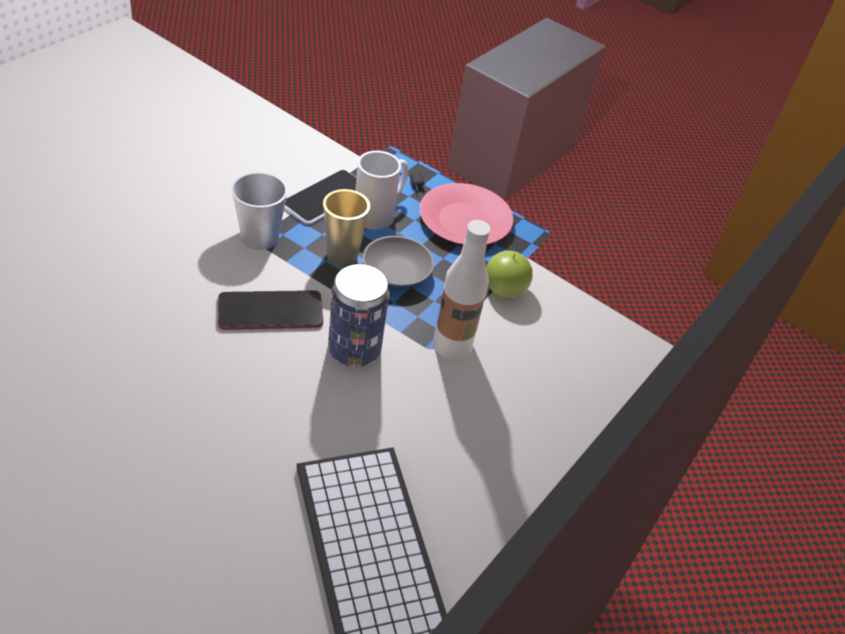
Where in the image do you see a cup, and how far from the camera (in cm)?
[259, 218], 137.7 cm

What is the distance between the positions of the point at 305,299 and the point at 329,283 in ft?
0.189

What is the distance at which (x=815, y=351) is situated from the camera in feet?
8.421

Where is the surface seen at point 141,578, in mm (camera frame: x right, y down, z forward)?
(-324, 302, 1034)

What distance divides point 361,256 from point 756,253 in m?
0.788

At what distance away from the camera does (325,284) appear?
140.2cm

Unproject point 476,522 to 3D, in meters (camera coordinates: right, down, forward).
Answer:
(0.069, 0.261, 1.141)

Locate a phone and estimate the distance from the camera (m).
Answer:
(270, 310), 1.338 m

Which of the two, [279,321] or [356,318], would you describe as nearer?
[356,318]

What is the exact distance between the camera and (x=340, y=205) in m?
1.409

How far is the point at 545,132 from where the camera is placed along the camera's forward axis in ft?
9.281

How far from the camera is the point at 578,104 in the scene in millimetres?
2933

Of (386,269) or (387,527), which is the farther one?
(386,269)

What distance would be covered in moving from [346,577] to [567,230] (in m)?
1.927

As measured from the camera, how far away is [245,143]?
1.625 m

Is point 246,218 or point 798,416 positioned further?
point 798,416

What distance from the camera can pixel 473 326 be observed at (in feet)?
4.222

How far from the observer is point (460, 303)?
1245 millimetres

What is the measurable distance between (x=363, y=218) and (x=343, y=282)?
0.604 ft
